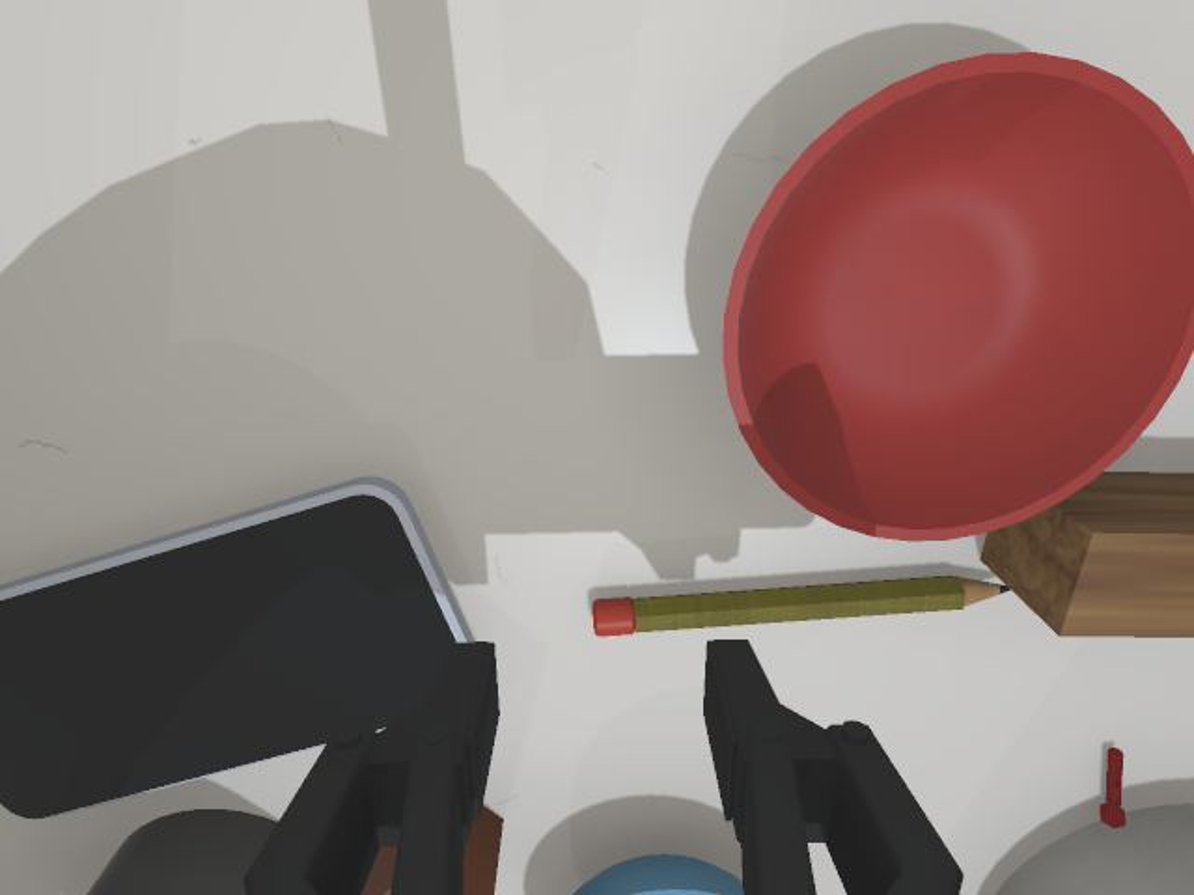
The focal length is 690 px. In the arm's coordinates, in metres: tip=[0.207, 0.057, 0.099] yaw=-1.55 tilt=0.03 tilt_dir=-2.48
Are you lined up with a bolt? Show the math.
Bolt: at (1114, 791)
Where the gripper would land: (597, 584)
Gap right in the picture ≈ 0.159 m
Gap up in the picture ≈ -0.075 m
Picture right, in the arm's axes = (cos(yaw), sin(yaw)) = (cos(-1.55), sin(-1.55)) = (0.021, -1.000)
Picture up, in the arm's axes = (-sin(yaw), cos(yaw)) = (1.000, 0.021)
Move = gap right · picture right + gap up · picture up = 0.159 · (0.021, -1.000) + (-0.075) · (1.000, 0.021) = (-0.072, -0.161) m
New position = tip + move = (0.207, 0.057) + (-0.072, -0.161) = (0.135, -0.104) m
Distance to move = √((-0.072)² + (-0.161)²) = 0.176 m
Lined up (within 0.02 m)? 0.176 ≥ 0.02, so no
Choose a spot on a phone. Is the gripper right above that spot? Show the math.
Phone: at (219, 647)
Where the gripper would land: (597, 584)
Gap right in the picture ≈ -0.101 m
Gap up in the picture ≈ -0.013 m
Picture right, in the arm's axes = (cos(yaw), sin(yaw)) = (cos(-1.55), sin(-1.55)) = (0.021, -1.000)
Picture up, in the arm's axes = (-sin(yaw), cos(yaw)) = (1.000, 0.021)
Move = gap right · picture right + gap up · picture up = -0.101 · (0.021, -1.000) + (-0.013) · (1.000, 0.021) = (-0.015, 0.101) m
New position = tip + move = (0.207, 0.057) + (-0.015, 0.101) = (0.192, 0.158) m
Distance to move = √((-0.015)² + 0.101²) = 0.102 m
Lined up (within 0.02 m)? 0.102 ≥ 0.02, so no
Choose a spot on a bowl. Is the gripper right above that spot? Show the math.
Bowl: at (965, 297)
Where the gripper would land: (597, 584)
Gap right in the picture ≈ 0.085 m
Gap up in the picture ≈ 0.077 m
Picture right, in the arm's axes = (cos(yaw), sin(yaw)) = (cos(-1.55), sin(-1.55)) = (0.021, -1.000)
Picture up, in the arm's axes = (-sin(yaw), cos(yaw)) = (1.000, 0.021)
Move = gap right · picture right + gap up · picture up = 0.085 · (0.021, -1.000) + 0.077 · (1.000, 0.021) = (0.079, -0.083) m
New position = tip + move = (0.207, 0.057) + (0.079, -0.083) = (0.286, -0.026) m
Distance to move = √(0.079² + (-0.083)²) = 0.115 m
Lined up (within 0.02 m)? 0.115 ≥ 0.02, so no
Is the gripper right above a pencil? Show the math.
Pencil: at (788, 605)
Where the gripper would land: (597, 584)
Gap right in the picture ≈ 0.050 m
Gap up in the picture ≈ -0.001 m
Picture right, in the arm's axes = (cos(yaw), sin(yaw)) = (cos(-1.55), sin(-1.55)) = (0.021, -1.000)
Picture up, in the arm's axes = (-sin(yaw), cos(yaw)) = (1.000, 0.021)
Move = gap right · picture right + gap up · picture up = 0.050 · (0.021, -1.000) + (-0.001) · (1.000, 0.021) = (0.000, -0.050) m
New position = tip + move = (0.207, 0.057) + (0.000, -0.050) = (0.207, 0.007) m
Distance to move = √(0.000² + (-0.050)²) = 0.050 m
Lined up (within 0.02 m)? 0.050 ≥ 0.02, so no
